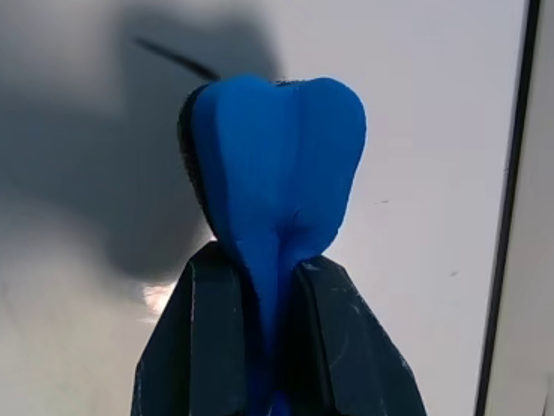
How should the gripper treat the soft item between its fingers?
Keep a firm but gentle grip.
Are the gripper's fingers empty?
No, they're holding something.
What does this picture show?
A dark two-fingered gripper squeezes a soft blue eraser-like pad over a shiny white surface that has a short black mark on it.
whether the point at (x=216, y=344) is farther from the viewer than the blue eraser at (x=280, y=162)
no
